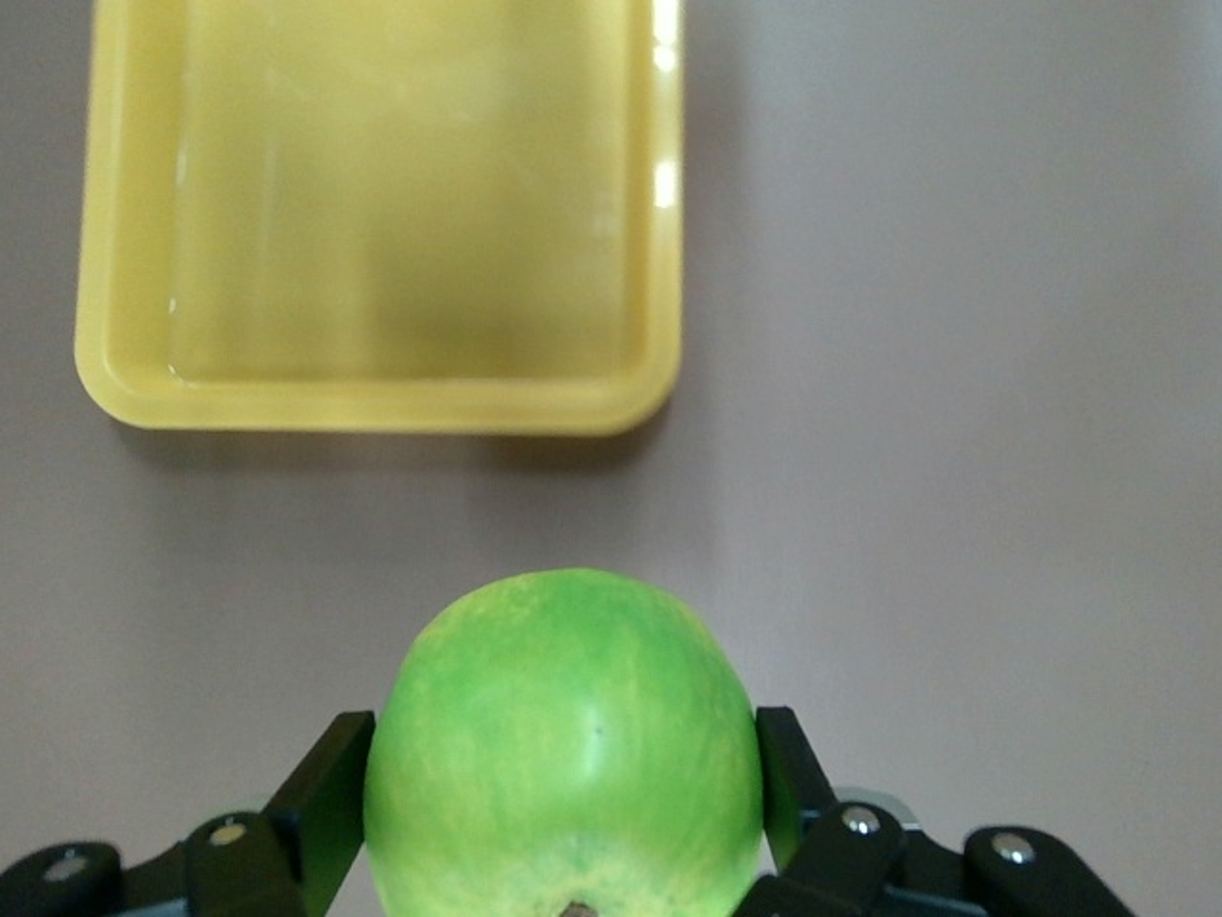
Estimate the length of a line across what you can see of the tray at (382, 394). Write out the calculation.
Real span ≈ 26.2 cm
Edge pixels: (83, 218), (682, 218)
Span in pixels = 682 - 83 = 599 px
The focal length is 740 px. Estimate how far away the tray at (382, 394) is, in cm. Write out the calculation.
Distance from the camera = focal length × real span / span in pixels = 740 × 26.2 / 599 = 32.4 cm
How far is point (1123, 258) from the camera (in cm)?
33.2
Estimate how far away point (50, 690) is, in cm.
33.6
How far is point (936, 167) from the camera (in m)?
0.339
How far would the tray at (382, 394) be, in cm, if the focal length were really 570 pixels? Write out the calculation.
Distance from the camera = focal length × real span / span in pixels = 570 × 26.2 / 599 = 24.9 cm
